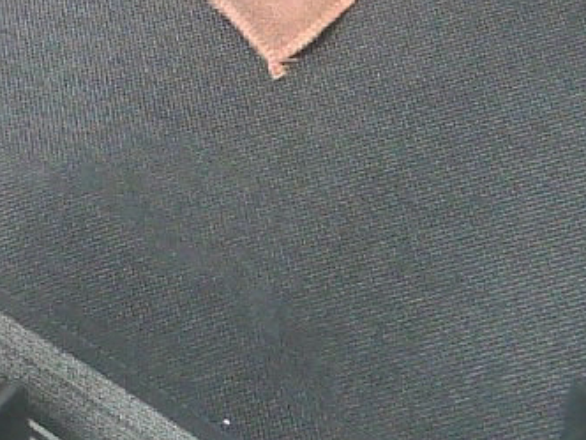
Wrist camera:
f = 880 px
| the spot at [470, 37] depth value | 348 mm |
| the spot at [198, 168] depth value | 342 mm |
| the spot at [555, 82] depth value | 342 mm |
